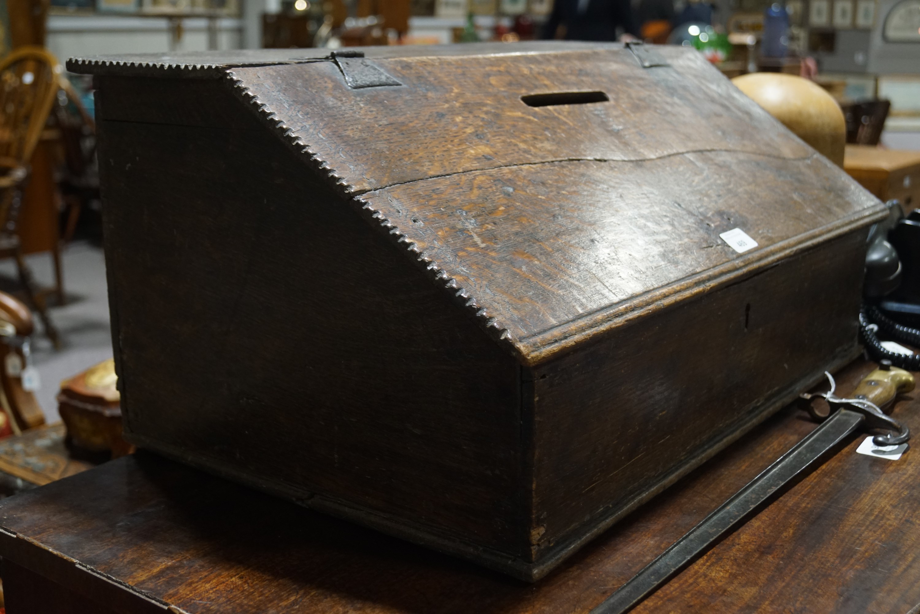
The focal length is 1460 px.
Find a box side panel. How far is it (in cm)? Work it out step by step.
Pixel: (298, 339)
Endpoints: (99, 158), (523, 545)
Apparent size = √((523 - 99)² + (545 - 158)²) = 574 px
Real size ≈ 50.7 cm
Distance = focal length · real size / apparent size = 1460 · 50.7 / 574 = 129.0 cm
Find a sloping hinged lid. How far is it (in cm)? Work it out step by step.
Pixel: (559, 177)
Endpoints: (68, 66), (879, 215)
Apparent size = √((879 - 68)² + (215 - 66)²) = 825 px
Real size ≈ 77.7 cm
Distance = focal length · real size / apparent size = 1460 · 77.7 / 825 = 137.5 cm
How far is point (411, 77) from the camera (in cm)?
141.1
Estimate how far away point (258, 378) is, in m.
1.334
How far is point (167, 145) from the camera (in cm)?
134.6
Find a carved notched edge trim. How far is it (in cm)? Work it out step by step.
Pixel: (378, 219)
Endpoints: (226, 73), (524, 357)
Apparent size = √((524 - 226)² + (357 - 73)²) = 412 px
Real size ≈ 33.6 cm
Distance = focal length · real size / apparent size = 1460 · 33.6 / 412 = 119.1 cm
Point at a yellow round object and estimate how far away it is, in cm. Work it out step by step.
Pixel: (799, 110)
Endpoints: (741, 75), (845, 143)
Apparent size = √((845 - 741)² + (143 - 75)²) = 124 px
Real size ≈ 16.9 cm
Distance = focal length · real size / apparent size = 1460 · 16.9 / 124 = 199.0 cm
